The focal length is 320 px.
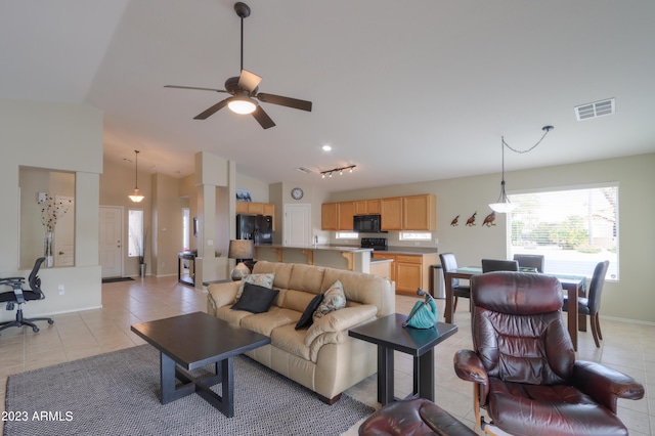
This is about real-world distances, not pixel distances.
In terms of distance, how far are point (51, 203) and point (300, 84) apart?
6438 millimetres

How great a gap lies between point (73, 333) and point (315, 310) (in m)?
3.52

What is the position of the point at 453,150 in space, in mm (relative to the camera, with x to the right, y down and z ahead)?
(2020, -1071, 5102)

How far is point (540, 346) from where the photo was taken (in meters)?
2.23

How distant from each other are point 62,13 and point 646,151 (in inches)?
281

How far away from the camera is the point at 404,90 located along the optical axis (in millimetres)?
3672

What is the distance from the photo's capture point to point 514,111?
3686mm

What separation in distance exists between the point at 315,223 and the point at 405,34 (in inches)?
240

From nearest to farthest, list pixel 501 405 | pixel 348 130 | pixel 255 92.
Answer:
pixel 501 405 < pixel 255 92 < pixel 348 130

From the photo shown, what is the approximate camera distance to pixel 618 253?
4.64m

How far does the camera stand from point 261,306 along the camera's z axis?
349cm

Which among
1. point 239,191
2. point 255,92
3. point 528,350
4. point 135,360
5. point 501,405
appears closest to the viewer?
point 501,405

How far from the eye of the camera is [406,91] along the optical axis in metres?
3.69

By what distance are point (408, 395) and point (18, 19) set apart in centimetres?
503

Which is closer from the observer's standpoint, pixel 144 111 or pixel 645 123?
pixel 645 123

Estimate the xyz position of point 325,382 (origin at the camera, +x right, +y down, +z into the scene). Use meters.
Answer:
(-0.01, 1.25, 2.43)

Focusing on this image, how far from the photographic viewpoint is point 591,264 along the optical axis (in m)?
4.90

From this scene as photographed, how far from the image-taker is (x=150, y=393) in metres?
2.65

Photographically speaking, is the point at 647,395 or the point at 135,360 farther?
the point at 135,360

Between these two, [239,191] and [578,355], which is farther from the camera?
[239,191]

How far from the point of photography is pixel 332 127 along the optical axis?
16.1 ft

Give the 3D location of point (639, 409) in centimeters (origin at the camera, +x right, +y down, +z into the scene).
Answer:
(234, 144, 239)

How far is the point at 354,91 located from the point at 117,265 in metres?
8.66
